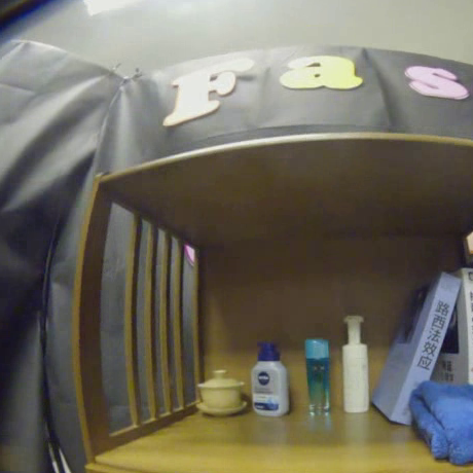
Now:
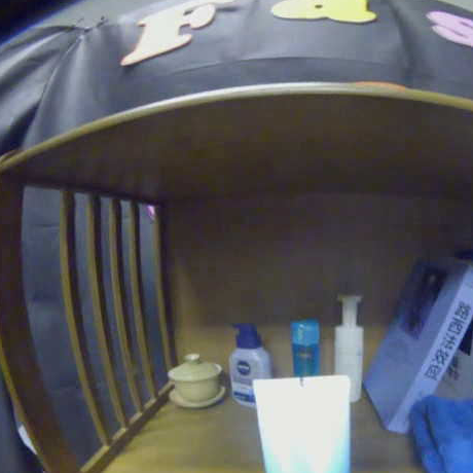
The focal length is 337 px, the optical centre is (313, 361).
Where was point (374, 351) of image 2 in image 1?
[380, 369]
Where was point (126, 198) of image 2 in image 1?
[176, 236]
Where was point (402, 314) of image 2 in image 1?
[400, 332]
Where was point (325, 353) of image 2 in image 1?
[335, 368]
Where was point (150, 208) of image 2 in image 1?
[191, 250]
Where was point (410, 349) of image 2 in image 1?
[405, 352]
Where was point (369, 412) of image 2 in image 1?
[377, 416]
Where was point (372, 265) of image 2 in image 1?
[372, 296]
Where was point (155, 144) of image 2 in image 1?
[204, 184]
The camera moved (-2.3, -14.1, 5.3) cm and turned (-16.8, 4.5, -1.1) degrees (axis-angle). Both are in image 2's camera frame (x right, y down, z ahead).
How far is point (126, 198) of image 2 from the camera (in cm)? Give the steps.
Same point in image 1: (176, 236)
Lens distortion: too large to triangulate
Depth by eye ≈ 35.3 cm
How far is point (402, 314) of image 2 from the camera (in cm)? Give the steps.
Same point in image 1: (400, 332)
Lens distortion: too large to triangulate
Depth by eye ≈ 49.8 cm
